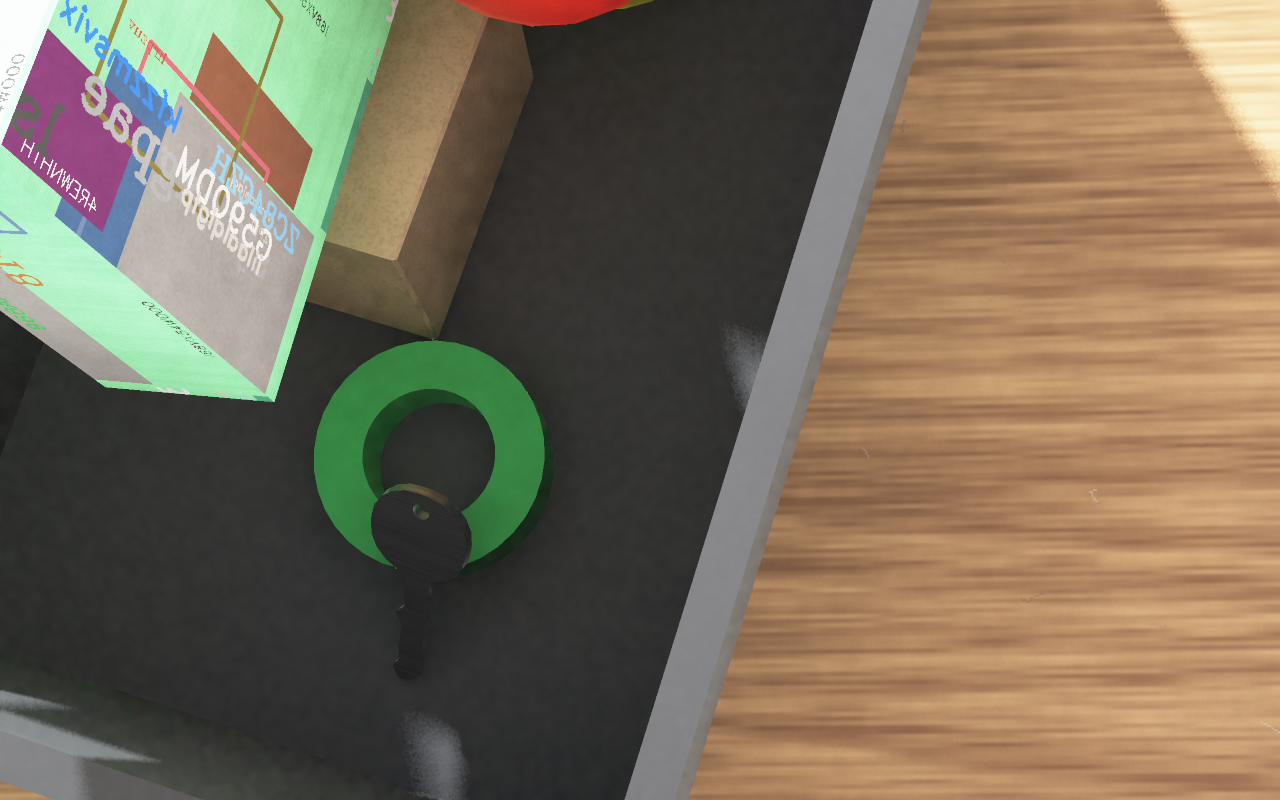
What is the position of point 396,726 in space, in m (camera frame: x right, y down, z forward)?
(-0.059, 0.079, 0.401)

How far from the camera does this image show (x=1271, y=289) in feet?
1.343

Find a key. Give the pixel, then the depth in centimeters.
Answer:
(419, 557), 37.9 centimeters

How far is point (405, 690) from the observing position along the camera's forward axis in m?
0.403

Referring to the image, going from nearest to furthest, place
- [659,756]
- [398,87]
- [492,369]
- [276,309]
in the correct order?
[659,756]
[276,309]
[398,87]
[492,369]

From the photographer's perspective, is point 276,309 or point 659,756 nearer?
point 659,756

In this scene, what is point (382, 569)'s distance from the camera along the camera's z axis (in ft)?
1.341

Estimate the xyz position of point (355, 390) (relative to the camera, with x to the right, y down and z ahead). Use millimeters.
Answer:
(-68, -2, 398)

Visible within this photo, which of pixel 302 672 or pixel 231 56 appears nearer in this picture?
pixel 231 56

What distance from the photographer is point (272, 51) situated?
0.305 meters

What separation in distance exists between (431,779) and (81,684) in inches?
3.41

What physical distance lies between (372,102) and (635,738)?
6.35 inches

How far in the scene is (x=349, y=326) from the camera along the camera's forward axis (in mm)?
420

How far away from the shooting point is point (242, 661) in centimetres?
40.7

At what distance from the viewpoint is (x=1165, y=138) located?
16.46 inches

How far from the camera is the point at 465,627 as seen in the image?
40.5 cm

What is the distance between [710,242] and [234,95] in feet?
0.503

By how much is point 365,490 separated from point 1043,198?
0.184 metres
